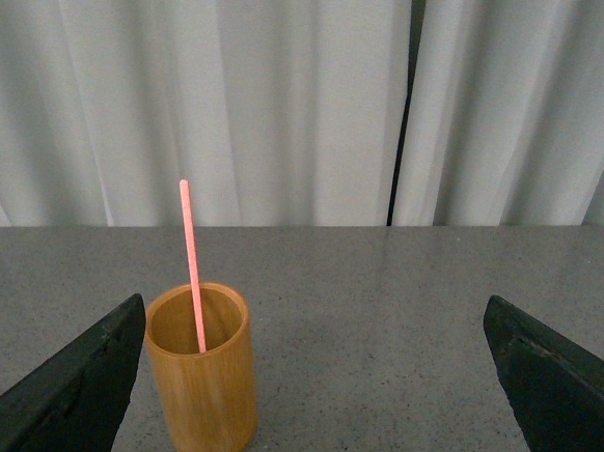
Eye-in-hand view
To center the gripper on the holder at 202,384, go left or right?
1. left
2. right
1

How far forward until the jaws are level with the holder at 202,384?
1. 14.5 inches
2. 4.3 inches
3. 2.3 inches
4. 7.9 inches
2

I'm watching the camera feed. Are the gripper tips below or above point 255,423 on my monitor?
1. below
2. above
2

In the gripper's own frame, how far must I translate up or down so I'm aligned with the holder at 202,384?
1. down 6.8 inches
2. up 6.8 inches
1

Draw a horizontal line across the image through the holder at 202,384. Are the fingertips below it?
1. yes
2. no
2

